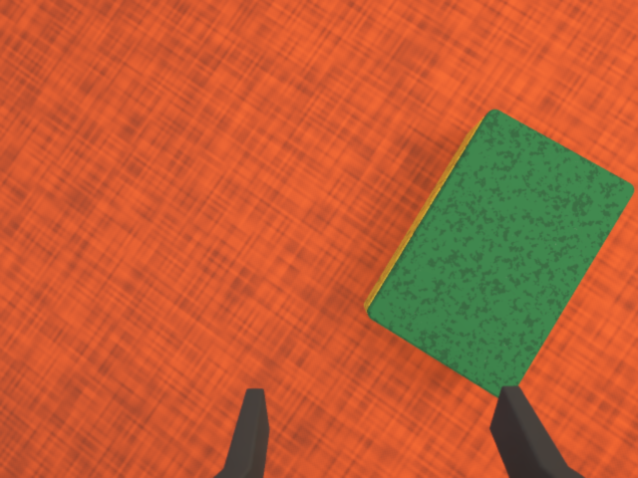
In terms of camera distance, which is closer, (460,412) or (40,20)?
(460,412)

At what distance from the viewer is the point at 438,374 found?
203mm

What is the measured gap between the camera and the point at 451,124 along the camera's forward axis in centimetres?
21.0

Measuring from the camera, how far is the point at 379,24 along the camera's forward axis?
8.48 inches

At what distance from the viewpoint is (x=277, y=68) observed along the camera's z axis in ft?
0.714

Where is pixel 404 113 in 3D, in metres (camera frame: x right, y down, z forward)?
(0.046, -0.068, 0.212)

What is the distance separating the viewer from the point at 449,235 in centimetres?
17.4

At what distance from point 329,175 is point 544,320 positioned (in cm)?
12.2

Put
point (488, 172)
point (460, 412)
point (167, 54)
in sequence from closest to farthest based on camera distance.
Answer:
1. point (488, 172)
2. point (460, 412)
3. point (167, 54)

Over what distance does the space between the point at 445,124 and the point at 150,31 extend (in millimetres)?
173

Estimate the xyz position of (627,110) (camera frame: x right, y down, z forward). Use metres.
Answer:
(0.160, -0.067, 0.205)

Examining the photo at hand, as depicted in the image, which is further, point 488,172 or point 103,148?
point 103,148

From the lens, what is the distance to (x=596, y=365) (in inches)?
7.82

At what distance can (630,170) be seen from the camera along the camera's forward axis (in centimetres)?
20.3

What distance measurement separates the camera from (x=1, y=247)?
222mm

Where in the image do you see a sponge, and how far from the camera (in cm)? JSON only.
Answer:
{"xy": [497, 251], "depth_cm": 17.2}

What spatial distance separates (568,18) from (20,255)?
32.5 cm

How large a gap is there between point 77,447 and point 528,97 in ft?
1.002
